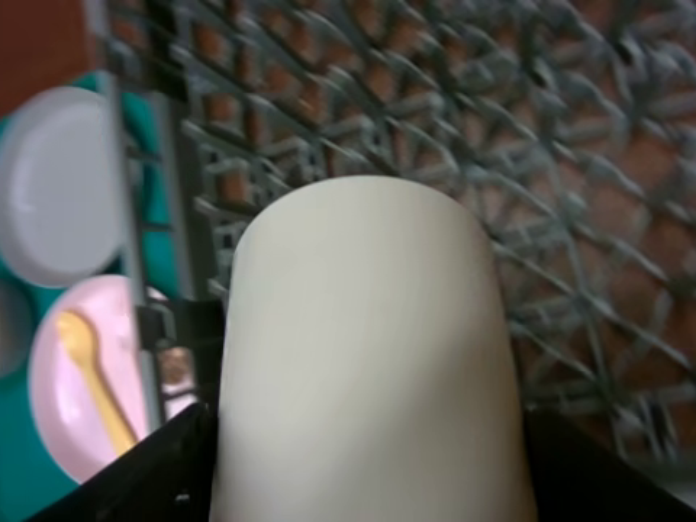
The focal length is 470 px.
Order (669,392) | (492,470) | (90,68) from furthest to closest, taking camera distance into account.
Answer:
(90,68) → (669,392) → (492,470)

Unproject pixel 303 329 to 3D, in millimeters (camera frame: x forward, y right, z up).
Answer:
(83, -8, -12)

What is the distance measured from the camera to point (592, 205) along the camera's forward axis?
0.934ft

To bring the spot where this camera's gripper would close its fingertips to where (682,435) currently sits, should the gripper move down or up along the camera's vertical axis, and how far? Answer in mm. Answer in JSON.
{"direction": "down", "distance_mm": 68}

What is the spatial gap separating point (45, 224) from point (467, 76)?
1.366 ft

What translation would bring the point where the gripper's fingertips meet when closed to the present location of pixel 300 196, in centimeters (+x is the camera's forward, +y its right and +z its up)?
(0.5, -1.4, 4.8)

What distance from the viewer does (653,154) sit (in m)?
0.28

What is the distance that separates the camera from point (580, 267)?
287 millimetres

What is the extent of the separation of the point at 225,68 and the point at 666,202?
1.108 ft

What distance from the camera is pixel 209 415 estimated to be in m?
0.09

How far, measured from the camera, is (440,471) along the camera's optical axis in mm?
71

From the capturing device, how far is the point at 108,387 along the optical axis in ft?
1.41

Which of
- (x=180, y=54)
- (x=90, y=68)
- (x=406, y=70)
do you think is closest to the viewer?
(x=406, y=70)

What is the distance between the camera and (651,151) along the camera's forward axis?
276 millimetres

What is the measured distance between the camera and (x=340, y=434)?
0.07 m

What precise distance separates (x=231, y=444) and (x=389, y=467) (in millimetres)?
31

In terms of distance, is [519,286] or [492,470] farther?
[519,286]

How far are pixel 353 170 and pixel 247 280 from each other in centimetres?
26.3

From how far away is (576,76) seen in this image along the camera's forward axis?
29.2 cm

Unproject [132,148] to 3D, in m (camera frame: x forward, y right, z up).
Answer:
(0.324, -0.145, 0.076)

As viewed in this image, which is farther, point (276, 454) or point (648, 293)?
point (648, 293)

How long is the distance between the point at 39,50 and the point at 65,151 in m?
0.12

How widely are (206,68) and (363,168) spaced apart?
0.440 ft

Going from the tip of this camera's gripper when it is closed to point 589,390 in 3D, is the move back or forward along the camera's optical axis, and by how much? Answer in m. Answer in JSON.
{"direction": "forward", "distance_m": 0.189}

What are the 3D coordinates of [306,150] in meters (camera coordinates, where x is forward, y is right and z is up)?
(0.361, -0.031, 0.085)

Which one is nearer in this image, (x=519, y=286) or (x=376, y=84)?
(x=519, y=286)

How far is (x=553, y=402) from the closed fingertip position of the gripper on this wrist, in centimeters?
23.9
